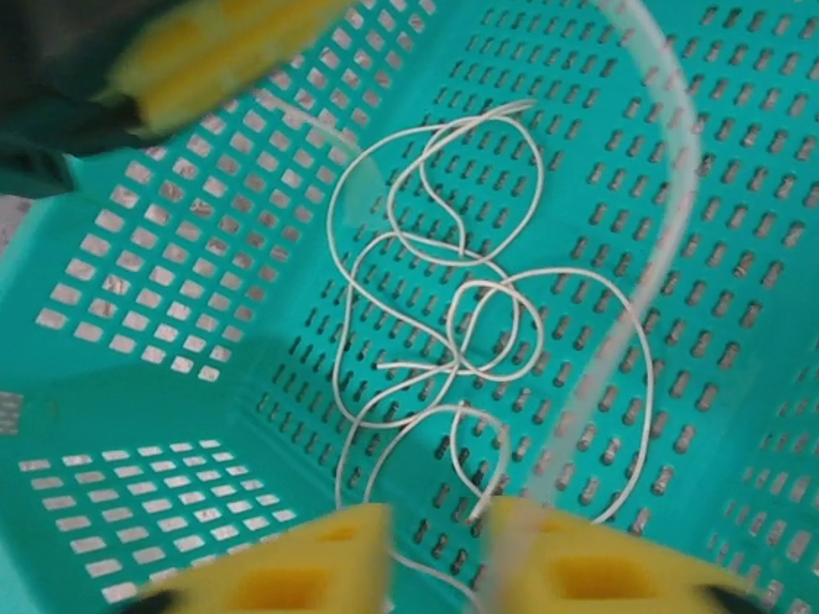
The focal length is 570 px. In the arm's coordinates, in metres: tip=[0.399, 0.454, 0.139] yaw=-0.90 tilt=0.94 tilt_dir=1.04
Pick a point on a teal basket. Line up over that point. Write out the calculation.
Teal basket: pixel (155, 430)
Spot straight below the gripper: (587, 539)
Error right in the picture ≈ -0.161 m
Error up in the picture ≈ 0.045 m
Picture right, in the arm's axes = (cos(yaw), sin(yaw)) = (cos(-0.90), sin(-0.90)) = (0.622, -0.783)
Picture up, in the arm's axes = (-sin(yaw), cos(yaw)) = (0.783, 0.622)
Move = error right × picture right + error up × picture up = -0.161 × (0.622, -0.783) + 0.045 × (0.783, 0.622) = (-0.065, 0.154) m
Target = tip + move = (0.399, 0.454) + (-0.065, 0.154) = (0.334, 0.608) m
Length of the move = √((-0.065)² + 0.154²) = 0.167 m
Lined up before the move (within 0.02 m)? 0.167 ≥ 0.02, so no
